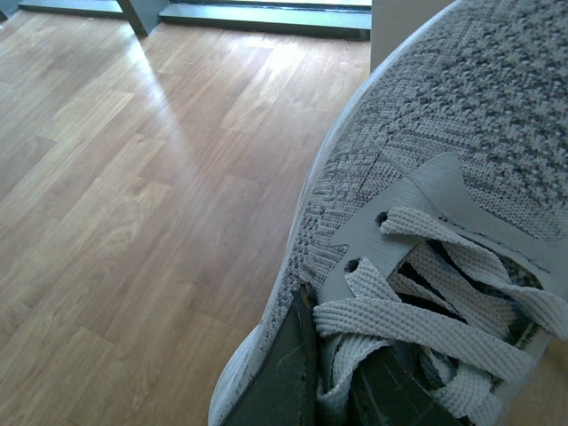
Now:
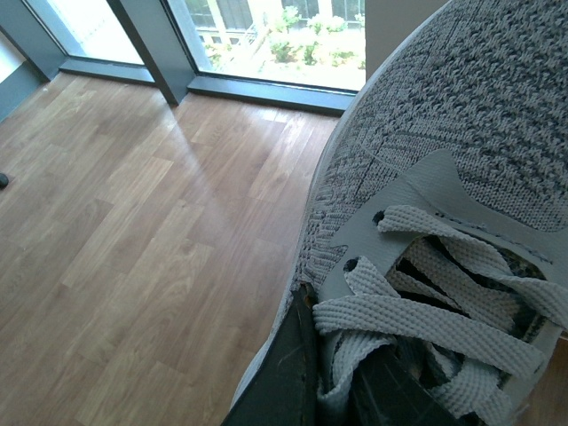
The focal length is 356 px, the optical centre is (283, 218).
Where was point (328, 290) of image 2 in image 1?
on the gripper
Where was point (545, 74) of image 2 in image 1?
moved
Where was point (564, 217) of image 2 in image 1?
moved
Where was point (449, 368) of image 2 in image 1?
on the gripper
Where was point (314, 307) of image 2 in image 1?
on the gripper
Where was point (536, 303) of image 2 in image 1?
on the gripper
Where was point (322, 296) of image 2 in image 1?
on the gripper
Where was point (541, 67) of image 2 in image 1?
moved
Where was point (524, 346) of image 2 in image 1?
on the gripper
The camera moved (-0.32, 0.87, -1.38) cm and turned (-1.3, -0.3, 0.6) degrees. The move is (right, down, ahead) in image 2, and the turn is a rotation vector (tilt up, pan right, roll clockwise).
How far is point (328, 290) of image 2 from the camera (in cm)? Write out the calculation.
Match in image 1: it moves with the camera, so can't triangulate
Estimated depth ≈ 8.8 cm
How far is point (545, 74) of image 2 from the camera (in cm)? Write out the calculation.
Match in image 1: it moved, so can't triangulate
Estimated depth ≈ 8.9 cm
